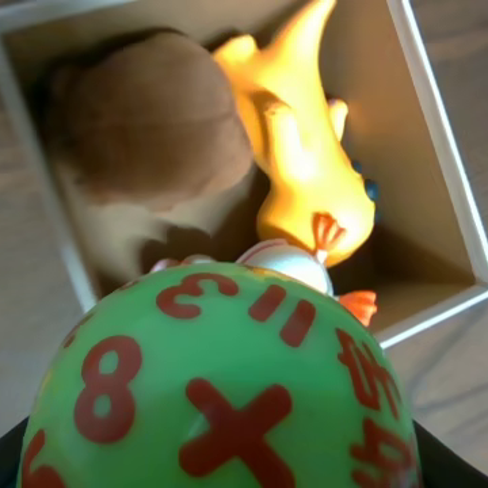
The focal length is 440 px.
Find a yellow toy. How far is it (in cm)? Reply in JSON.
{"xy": [293, 122], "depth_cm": 22.4}
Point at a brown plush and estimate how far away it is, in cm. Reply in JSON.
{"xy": [145, 124], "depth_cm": 20.1}
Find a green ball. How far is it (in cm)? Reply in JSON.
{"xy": [220, 385], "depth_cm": 5.7}
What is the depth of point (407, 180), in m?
0.24
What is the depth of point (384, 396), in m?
0.06
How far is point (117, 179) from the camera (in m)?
0.21
